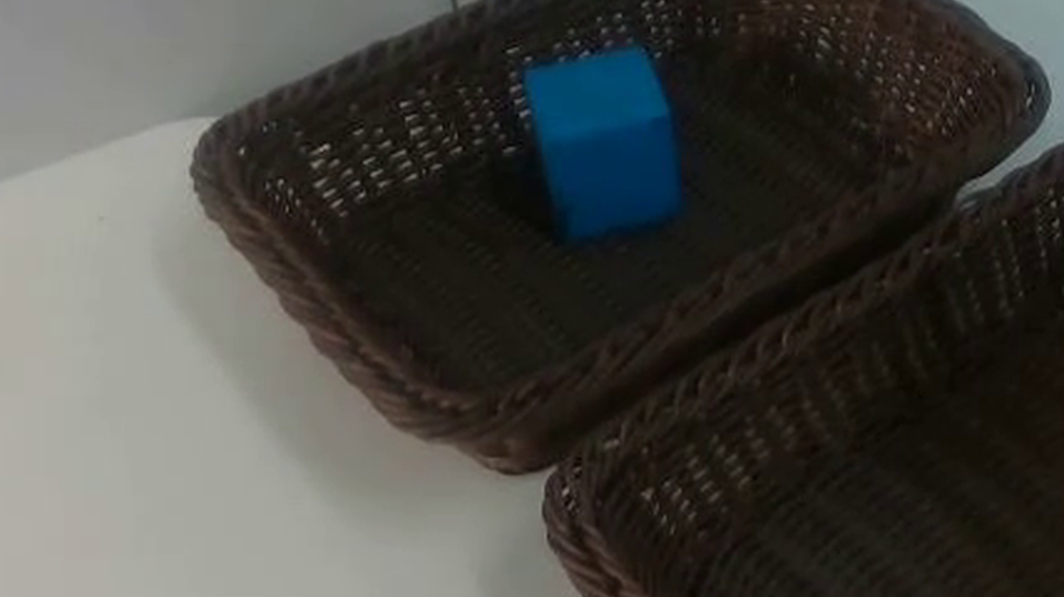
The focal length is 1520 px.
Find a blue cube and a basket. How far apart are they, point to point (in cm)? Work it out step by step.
Blue cube: pixel (600, 110), depth ≈ 57.5 cm
Basket: pixel (980, 553), depth ≈ 51.7 cm
Offset in the image plane ≈ 20.9 cm
Depth offset = 57.5 − 51.7 = 5.8 cm
Total distance = √(offset in the image plane² + depth offset²) = √(20.9² + 5.8²) = 21.7 cm
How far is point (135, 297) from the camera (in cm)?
60.6
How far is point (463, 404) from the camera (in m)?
0.478
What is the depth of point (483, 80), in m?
0.619
